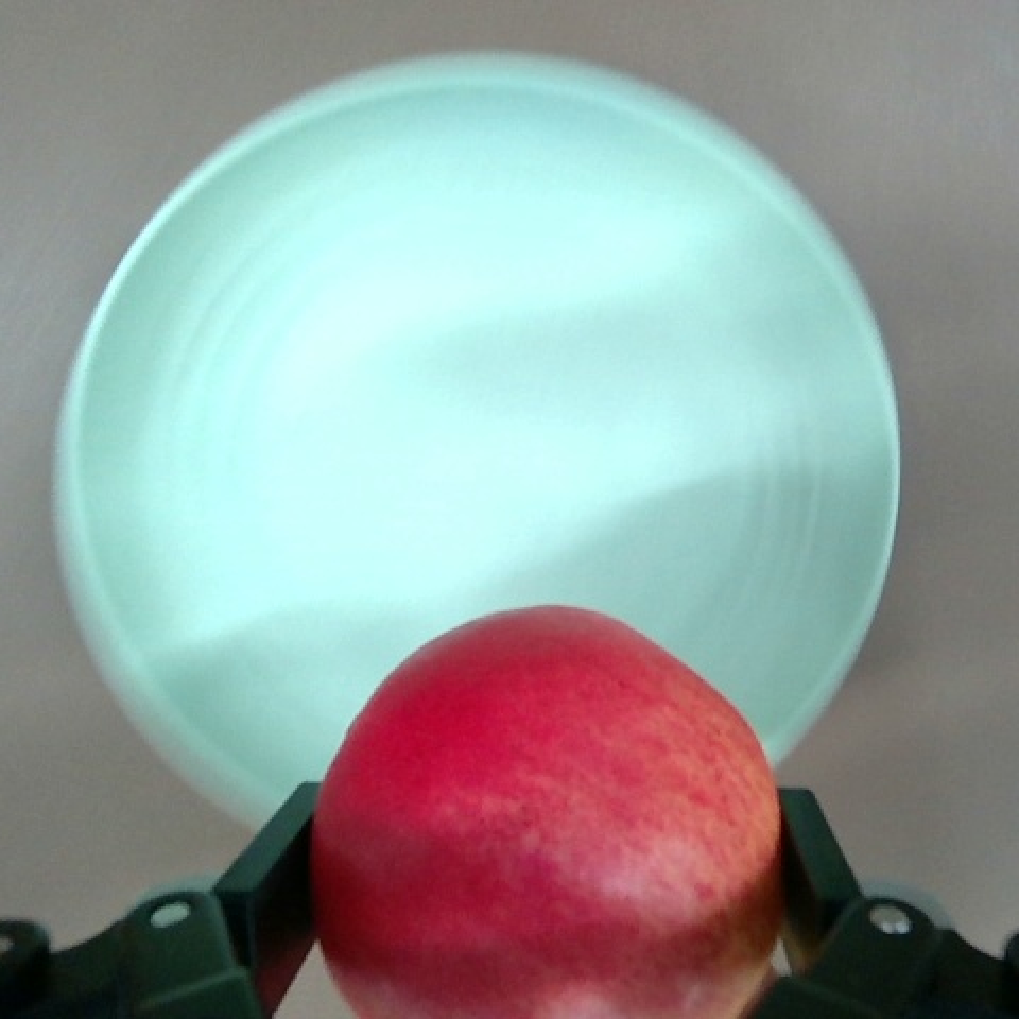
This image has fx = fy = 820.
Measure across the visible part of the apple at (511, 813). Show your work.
Physical size ≈ 7.4 cm
Opposite edges: (317, 813), (780, 813)
Size in the image = 780 - 317 = 463 px
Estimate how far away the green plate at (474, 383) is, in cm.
23.9
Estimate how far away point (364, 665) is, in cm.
25.5
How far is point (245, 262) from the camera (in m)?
0.215
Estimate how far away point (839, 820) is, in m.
0.298
